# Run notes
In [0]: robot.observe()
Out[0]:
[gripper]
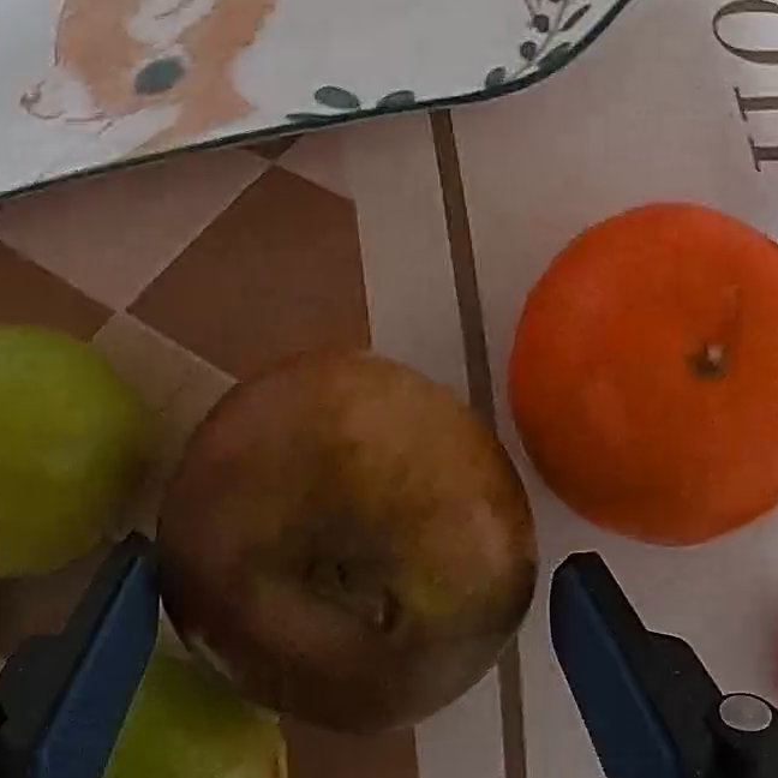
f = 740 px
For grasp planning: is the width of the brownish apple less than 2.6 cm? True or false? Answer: False.
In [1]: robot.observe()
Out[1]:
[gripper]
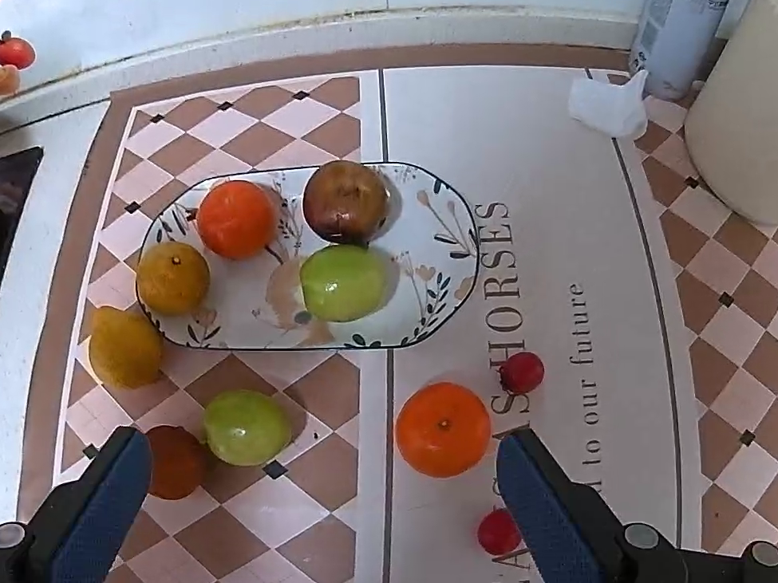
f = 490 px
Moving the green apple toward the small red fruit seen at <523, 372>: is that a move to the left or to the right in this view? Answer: right
